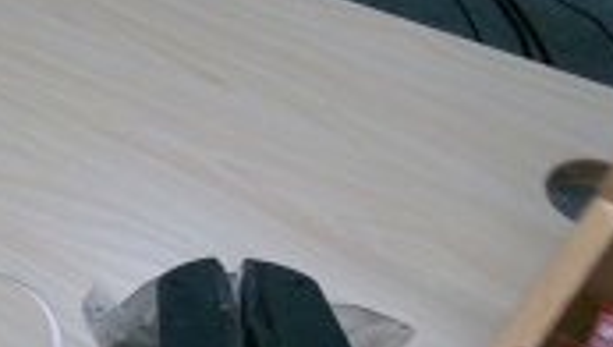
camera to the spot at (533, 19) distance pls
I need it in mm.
Somewhere near 1614 mm.
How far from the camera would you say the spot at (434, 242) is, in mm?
384 mm or so.
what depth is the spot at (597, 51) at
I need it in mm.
Close to 1546 mm.
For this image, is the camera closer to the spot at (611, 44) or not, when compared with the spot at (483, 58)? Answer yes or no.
No
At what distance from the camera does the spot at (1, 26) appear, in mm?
It's roughly 502 mm from the lens.
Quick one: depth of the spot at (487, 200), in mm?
Approximately 407 mm.
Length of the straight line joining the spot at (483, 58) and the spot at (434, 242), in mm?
I'd say 151 mm.
